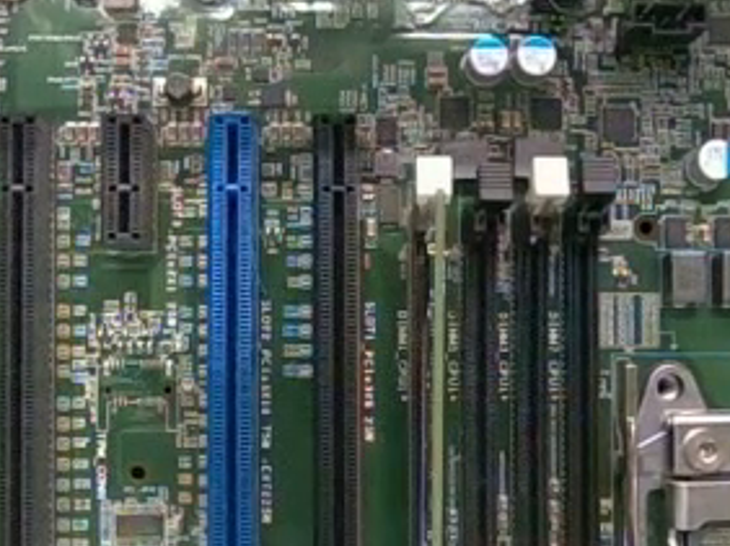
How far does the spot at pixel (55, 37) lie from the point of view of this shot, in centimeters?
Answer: ~21.0 centimeters.
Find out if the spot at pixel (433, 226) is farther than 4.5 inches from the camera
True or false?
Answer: True.
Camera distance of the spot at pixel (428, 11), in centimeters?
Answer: ~21.2 centimeters.
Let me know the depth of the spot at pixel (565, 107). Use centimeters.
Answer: ~21.0 centimeters.
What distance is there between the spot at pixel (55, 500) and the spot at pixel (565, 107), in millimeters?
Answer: ~129 millimeters.
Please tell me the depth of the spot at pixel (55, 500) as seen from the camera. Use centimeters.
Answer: ~20.0 centimeters.
